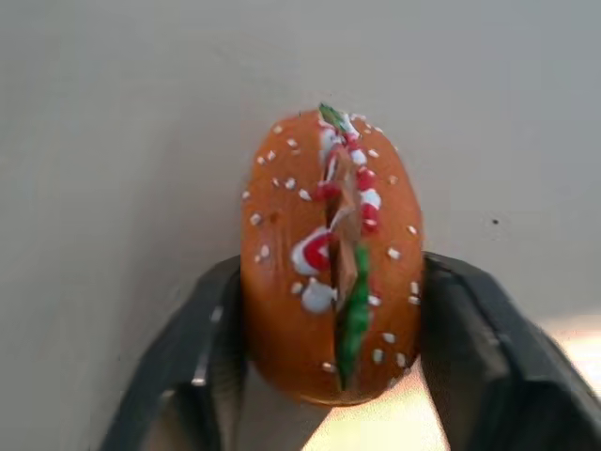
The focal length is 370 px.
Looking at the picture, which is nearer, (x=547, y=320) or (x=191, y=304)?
(x=191, y=304)

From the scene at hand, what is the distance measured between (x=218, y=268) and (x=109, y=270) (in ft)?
0.142

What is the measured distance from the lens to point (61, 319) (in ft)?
0.321

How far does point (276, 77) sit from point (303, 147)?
0.075m

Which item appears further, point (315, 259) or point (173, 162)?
point (173, 162)

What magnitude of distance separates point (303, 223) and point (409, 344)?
3.2 centimetres

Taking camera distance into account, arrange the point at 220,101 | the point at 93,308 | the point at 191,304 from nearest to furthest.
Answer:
the point at 191,304 < the point at 93,308 < the point at 220,101

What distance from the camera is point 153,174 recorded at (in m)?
0.123

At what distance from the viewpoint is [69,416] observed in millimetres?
86

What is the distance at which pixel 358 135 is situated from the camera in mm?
95

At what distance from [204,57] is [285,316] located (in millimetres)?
122

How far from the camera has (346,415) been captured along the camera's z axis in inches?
3.38

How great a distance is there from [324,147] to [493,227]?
7.1cm

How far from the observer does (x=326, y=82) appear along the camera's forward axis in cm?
15.1

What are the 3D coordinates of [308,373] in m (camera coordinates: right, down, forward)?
(0.003, 0.028, 0.070)

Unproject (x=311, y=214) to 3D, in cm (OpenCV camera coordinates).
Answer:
(0.4, -0.2, 7.6)

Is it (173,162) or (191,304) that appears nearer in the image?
(191,304)

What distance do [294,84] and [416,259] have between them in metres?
0.097

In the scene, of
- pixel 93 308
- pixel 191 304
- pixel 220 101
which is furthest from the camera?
pixel 220 101

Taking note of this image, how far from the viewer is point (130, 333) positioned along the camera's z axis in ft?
0.316

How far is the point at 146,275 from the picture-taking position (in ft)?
0.345

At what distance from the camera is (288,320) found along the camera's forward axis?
0.070 m

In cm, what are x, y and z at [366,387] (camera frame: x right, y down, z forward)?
(1.4, 3.2, 7.1)
